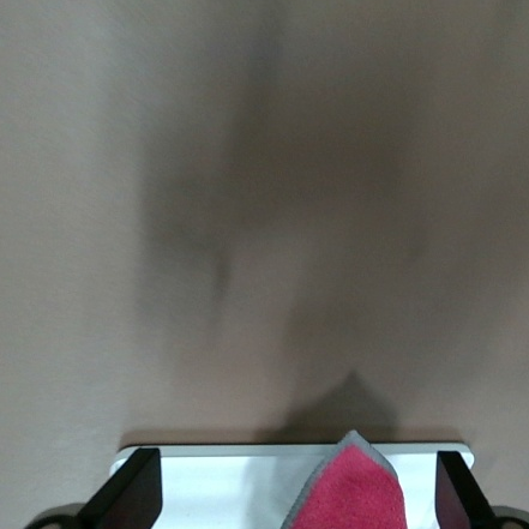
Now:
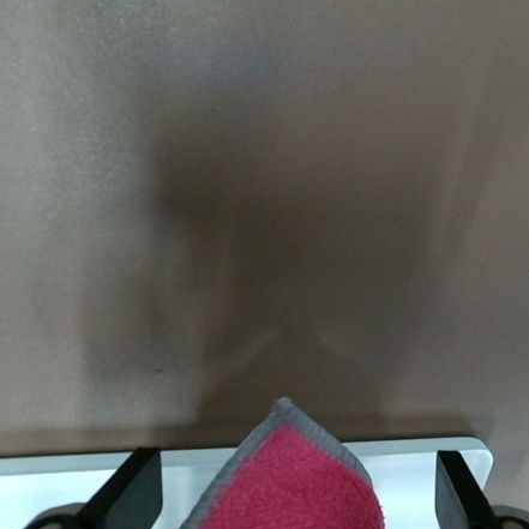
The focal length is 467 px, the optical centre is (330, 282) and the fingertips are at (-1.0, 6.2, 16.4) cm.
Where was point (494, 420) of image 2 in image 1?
[477, 430]
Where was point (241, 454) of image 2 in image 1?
[319, 471]
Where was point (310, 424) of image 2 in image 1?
[367, 448]
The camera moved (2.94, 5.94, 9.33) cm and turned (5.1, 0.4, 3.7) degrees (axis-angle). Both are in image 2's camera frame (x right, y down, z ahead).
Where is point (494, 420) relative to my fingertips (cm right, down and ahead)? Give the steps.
Same point in image 1: (477, 430)
Lens distortion: small
With the camera's turn undone = (477, 430) rotated by (-5.1, -0.4, -3.7) degrees = (489, 467)
Disparity in y = 467 - 420 = 47 px
Pixels from centre = 467 - 282 = 185 px
Depth = (focal length · move down - pixels from centre · move ahead) / disparity = (467 · 5.94 - 185 · 9.33) / 47 = (2773.98 - 1726.05) / 47 = 1047.93 / 47 = 22.3 cm
Right of the camera ≈ 8.0 cm
Down from the camera ≈ 6.7 cm
From the fingertips = (right, down, depth) - fingertips = (8.0, 6.7, 22.3) - (-1.0, 6.2, 16.4) = (9.0, 0.5, 5.9) cm
Between the fingers? no
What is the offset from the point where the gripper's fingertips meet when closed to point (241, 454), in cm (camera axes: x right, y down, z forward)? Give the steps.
Same point in image 1: (319, 471)
Lens distortion: small
With the camera's turn undone = (319, 471) rotated by (-5.1, -0.4, -3.7) degrees = (329, 522)
Disparity in x = 329 - 241 = 88 px
Pixels from centre = 329 - 330 = -1 px
Depth = (focal length · move right - pixels from centre · move ahead) / disparity = (467 · 2.94 - (-1) · 9.33) / 88 = (1372.98 - (-9.33)) / 88 = 1382.31 / 88 = 15.7 cm
Right of the camera = (x - centre x) · depth / focal length = (241 - 330) · 15.7 / 467 = -3.0 cm
Down from the camera = (y - centre y) · depth / focal length = (454 - 282) · 15.7 / 467 = 5.8 cm
From the fingertips = (right, down, depth) - fingertips = (-3.0, 5.8, 15.7) - (-1.0, 6.2, 16.4) = (-2.0, -0.4, -0.7) cm
Between the fingers? yes
